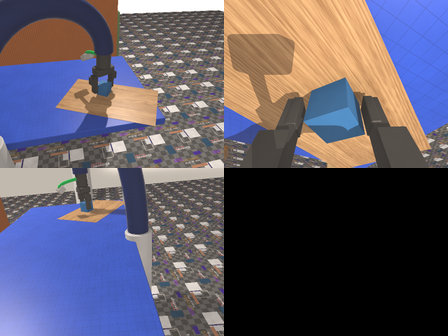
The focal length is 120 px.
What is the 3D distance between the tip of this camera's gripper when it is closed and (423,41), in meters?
0.107

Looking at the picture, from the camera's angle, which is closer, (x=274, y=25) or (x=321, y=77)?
(x=274, y=25)

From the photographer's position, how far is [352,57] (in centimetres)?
11.8

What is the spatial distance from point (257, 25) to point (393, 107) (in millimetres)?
178

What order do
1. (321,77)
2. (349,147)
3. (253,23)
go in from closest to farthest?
(253,23) → (321,77) → (349,147)

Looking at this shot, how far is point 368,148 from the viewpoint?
23.1 centimetres

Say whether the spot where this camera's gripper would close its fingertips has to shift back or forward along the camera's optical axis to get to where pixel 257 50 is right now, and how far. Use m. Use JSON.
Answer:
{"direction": "back", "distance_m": 0.019}

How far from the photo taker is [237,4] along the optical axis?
93 millimetres

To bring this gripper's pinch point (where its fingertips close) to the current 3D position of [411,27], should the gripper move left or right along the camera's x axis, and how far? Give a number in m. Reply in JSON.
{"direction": "right", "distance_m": 0.068}

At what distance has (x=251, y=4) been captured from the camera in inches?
3.65

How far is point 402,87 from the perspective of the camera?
0.140 meters

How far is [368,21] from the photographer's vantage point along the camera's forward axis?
9.9cm

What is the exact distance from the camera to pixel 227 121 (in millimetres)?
185

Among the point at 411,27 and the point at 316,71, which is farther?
the point at 316,71

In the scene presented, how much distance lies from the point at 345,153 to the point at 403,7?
0.849 feet

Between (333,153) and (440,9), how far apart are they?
270 millimetres

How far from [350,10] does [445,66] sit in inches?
4.53

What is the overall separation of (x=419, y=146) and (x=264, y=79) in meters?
0.282

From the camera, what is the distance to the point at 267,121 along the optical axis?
0.183 metres

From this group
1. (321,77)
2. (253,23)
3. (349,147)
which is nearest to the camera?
(253,23)

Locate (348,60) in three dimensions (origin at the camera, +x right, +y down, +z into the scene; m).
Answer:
(0.013, -0.024, 0.120)

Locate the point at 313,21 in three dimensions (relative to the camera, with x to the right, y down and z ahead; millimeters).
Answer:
(-19, -52, 99)

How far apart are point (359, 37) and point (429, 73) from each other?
0.089m

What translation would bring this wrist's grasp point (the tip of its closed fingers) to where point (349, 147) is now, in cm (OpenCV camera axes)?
(2.9, 10.0, 9.6)

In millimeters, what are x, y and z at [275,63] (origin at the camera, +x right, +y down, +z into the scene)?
(-63, -22, 123)

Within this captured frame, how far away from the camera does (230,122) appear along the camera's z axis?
18.8 centimetres
